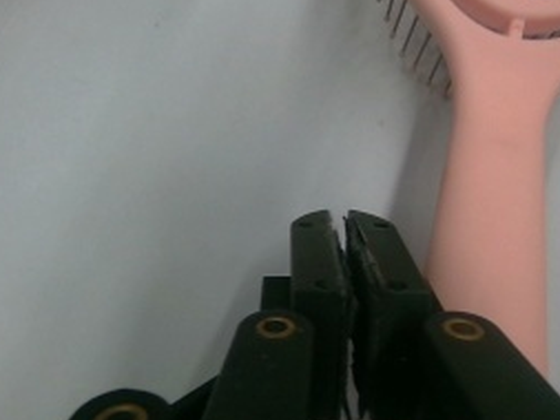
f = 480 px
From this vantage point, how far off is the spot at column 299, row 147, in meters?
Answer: About 0.137 m
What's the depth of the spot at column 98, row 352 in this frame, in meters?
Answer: About 0.130 m
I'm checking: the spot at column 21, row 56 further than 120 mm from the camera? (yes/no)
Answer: Yes
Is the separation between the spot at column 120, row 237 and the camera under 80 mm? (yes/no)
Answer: No
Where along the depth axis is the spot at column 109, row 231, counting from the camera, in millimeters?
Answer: About 139 mm
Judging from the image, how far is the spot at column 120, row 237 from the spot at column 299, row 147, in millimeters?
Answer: About 57 mm
